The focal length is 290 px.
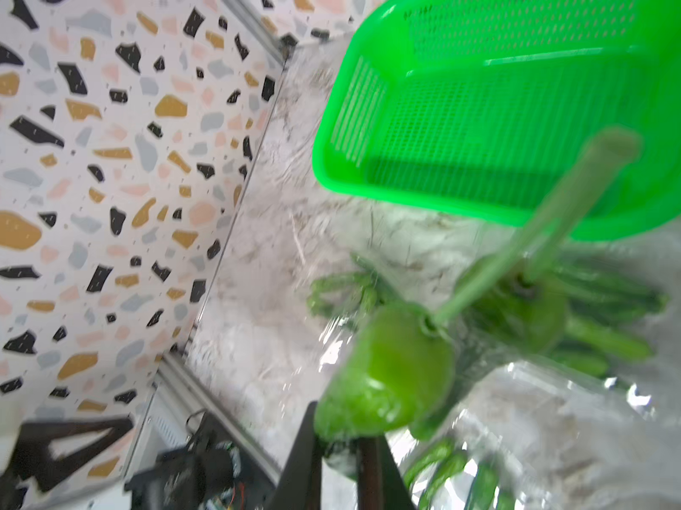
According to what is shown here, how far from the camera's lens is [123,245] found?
0.564 meters

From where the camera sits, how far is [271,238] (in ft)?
1.827

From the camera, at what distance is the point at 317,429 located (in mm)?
79

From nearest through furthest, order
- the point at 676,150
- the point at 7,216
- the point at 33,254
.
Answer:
the point at 676,150, the point at 7,216, the point at 33,254

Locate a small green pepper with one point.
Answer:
(384, 380)

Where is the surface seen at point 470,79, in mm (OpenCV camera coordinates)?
(184, -230, 402)

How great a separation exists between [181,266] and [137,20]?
439 mm

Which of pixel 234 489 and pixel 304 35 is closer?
pixel 234 489

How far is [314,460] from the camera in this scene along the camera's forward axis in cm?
7.0

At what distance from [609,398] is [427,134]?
1.145ft

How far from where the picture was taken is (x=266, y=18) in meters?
0.632

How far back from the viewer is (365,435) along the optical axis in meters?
0.075

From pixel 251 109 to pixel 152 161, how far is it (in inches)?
10.14

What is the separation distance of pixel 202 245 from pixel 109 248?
17.7 cm

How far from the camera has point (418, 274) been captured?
382 millimetres

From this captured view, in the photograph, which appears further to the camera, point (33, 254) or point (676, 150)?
point (33, 254)

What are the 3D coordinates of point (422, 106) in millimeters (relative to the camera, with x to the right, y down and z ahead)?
(125, -212, 435)

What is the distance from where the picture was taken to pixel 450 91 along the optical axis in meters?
0.415
